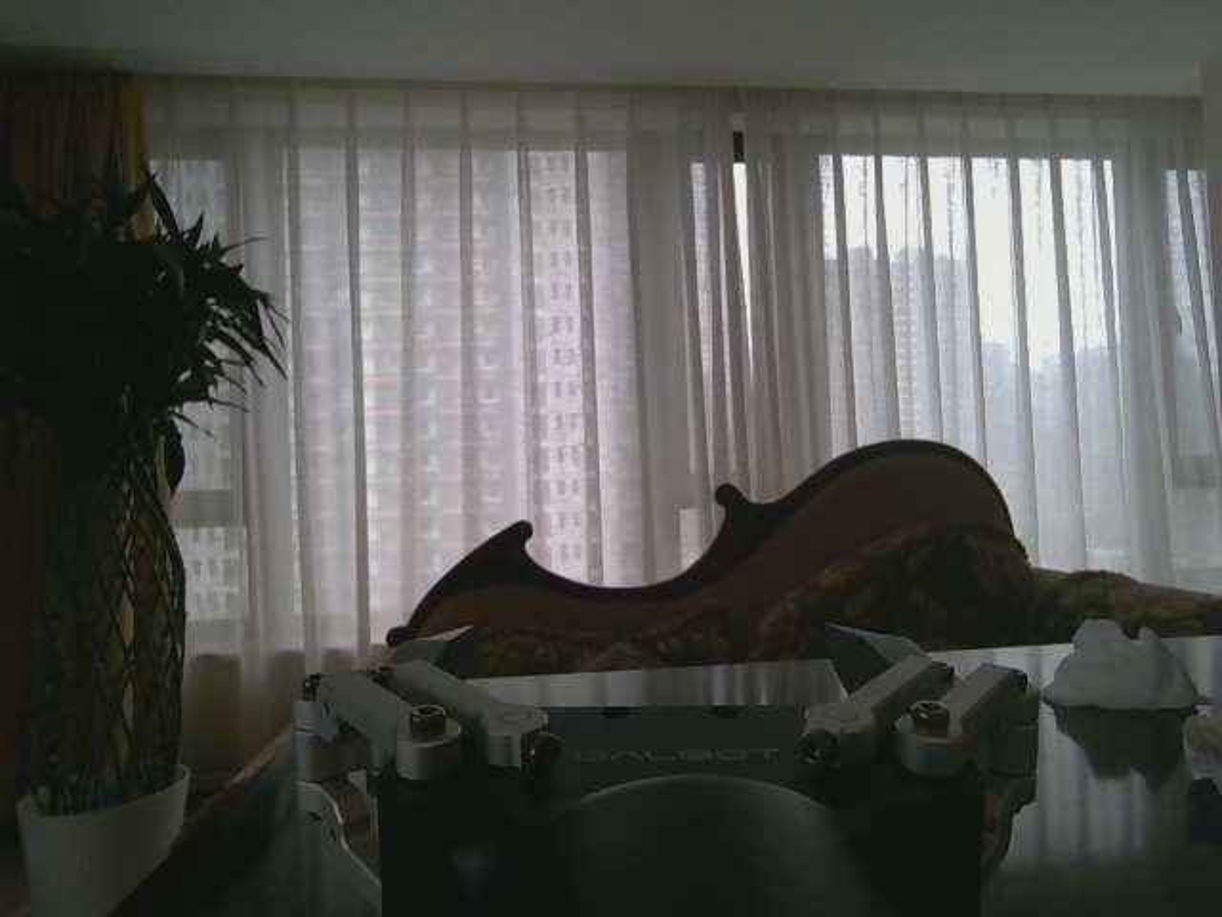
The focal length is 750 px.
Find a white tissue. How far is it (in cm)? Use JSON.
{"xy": [1117, 671], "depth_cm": 56.4}
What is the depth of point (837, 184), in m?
2.686
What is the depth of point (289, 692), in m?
2.384
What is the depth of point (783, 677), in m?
0.707
